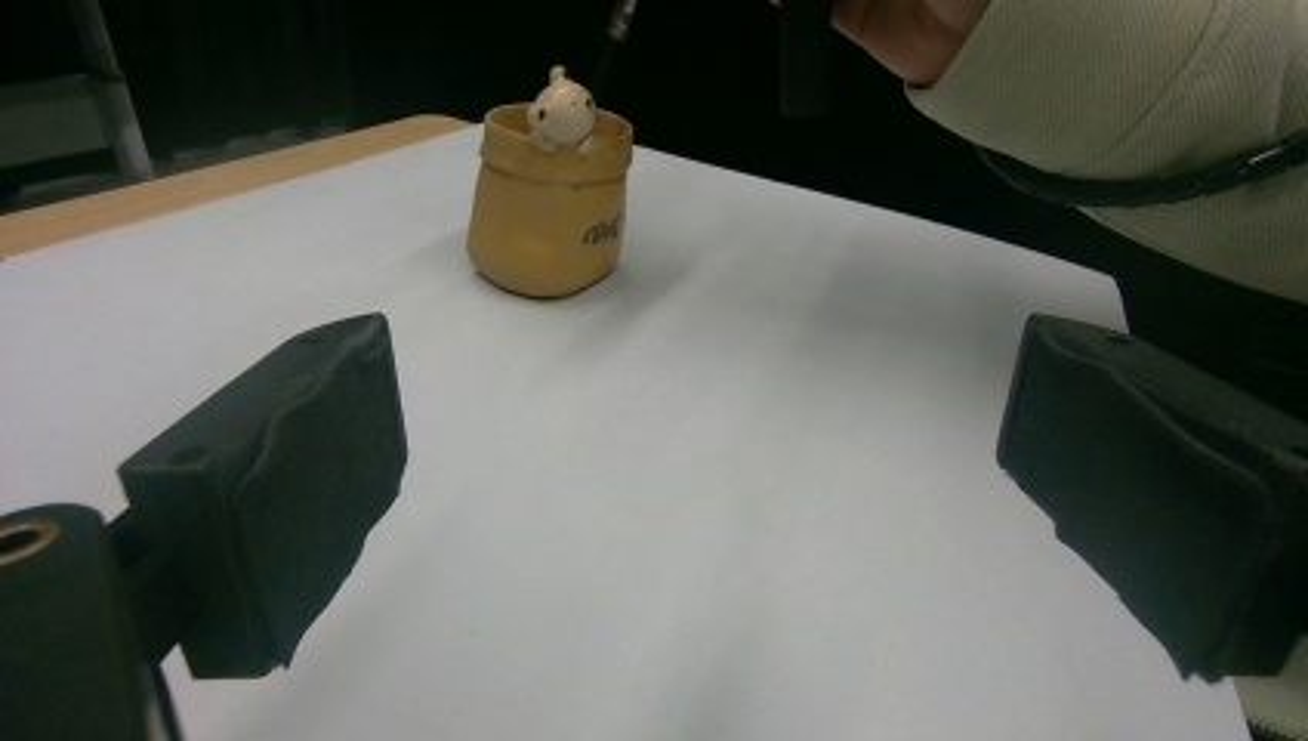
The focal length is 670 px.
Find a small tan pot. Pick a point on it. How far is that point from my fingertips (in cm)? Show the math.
Where the fingertips would meet: at (714, 382), depth ~ 11.2 cm
Small tan pot: at (550, 192), depth ~ 31.1 cm
Forward = object depth - fingertip depth = 31.1 - 11.2 = 19.9 cm
Right of the fingertips ~ -5.8 cm
Down from the fingertips ~ -8.5 cm
Distance = sqrt(forward**2 + right**2 + down**2) = sqrt(19.9**2 + (-5.8)**2 + (-8.5)**2) = 22.4 cm
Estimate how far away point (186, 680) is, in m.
0.163
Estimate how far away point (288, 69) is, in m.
2.272
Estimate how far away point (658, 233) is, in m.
0.432
